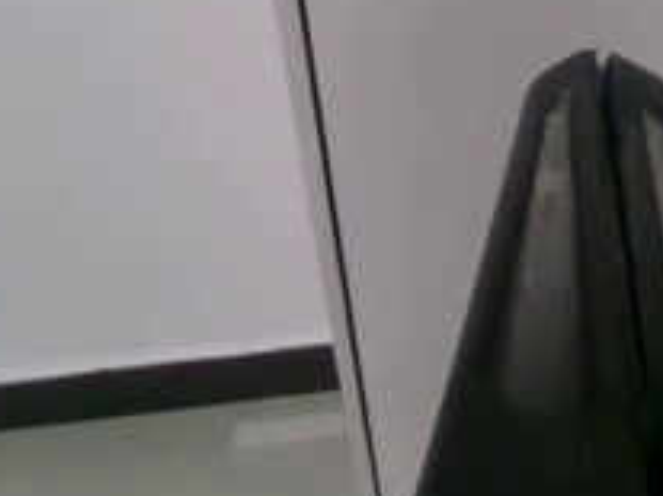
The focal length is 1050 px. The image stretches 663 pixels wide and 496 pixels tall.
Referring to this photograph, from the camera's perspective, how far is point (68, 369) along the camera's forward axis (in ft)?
3.607

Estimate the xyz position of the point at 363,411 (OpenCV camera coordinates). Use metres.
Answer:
(0.022, 0.097, 0.655)

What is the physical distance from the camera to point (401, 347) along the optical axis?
60.9 centimetres

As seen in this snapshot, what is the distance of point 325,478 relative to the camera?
107.7cm

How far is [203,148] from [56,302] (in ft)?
0.774

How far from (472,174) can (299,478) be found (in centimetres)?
63.3

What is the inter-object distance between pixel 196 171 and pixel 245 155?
0.141ft

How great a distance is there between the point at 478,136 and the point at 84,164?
48.7cm

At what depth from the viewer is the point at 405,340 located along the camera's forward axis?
0.604 m

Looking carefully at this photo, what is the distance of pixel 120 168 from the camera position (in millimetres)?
906

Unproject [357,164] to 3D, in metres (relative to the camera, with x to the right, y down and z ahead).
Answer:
(0.013, -0.039, 0.496)

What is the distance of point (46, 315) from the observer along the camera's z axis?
1039mm

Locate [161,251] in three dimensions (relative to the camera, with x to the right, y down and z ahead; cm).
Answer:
(-14.6, 0.0, 98.2)

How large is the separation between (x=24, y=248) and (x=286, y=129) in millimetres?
260

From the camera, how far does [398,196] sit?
515 millimetres

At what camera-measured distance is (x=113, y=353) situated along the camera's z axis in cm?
108.7

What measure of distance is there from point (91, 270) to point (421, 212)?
21.01 inches

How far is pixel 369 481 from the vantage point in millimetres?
714
